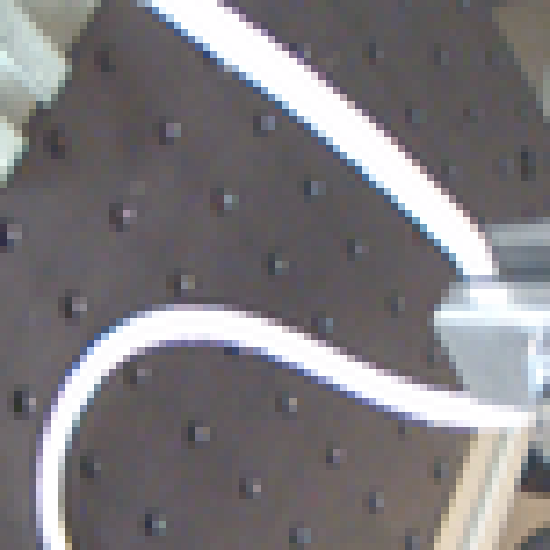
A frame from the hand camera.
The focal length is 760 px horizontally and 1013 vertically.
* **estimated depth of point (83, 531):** 21.3 centimeters
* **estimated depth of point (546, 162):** 33.6 centimeters
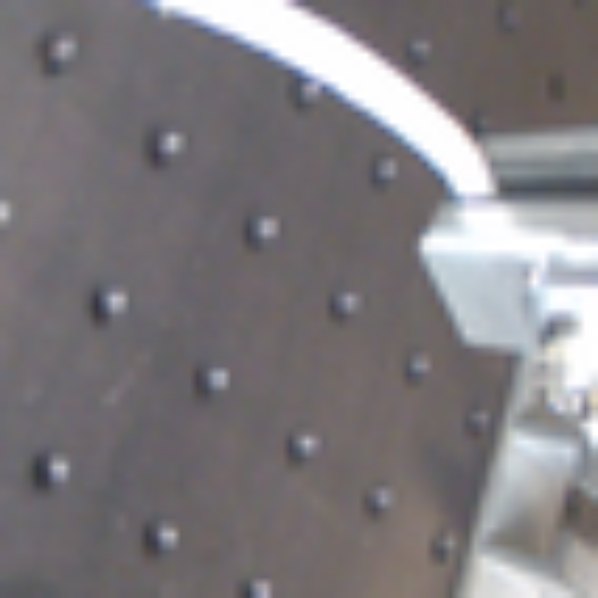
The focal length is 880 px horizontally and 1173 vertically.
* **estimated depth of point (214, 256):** 16.9 centimeters
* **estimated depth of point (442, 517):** 21.0 centimeters
